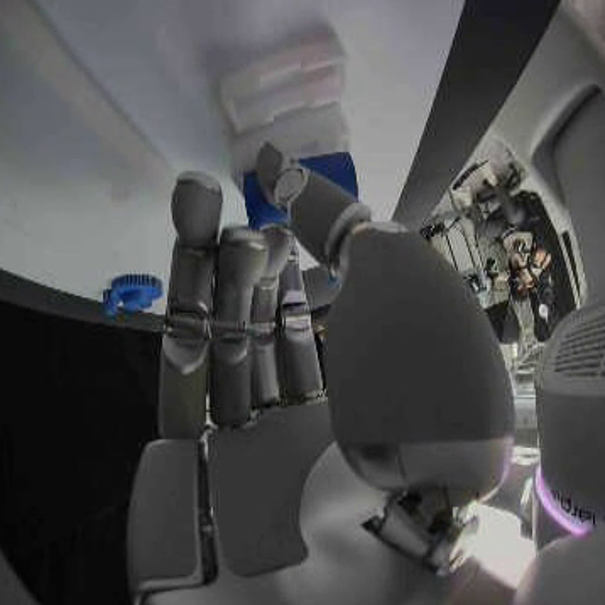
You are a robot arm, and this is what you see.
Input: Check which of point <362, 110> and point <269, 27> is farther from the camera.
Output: point <362, 110>
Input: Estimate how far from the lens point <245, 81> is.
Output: 0.079 m
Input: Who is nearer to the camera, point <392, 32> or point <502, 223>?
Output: point <392, 32>
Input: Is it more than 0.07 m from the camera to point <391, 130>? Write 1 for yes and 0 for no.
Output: 1
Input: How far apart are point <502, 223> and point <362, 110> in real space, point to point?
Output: 2.638 m
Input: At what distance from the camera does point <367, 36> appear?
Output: 0.069 m
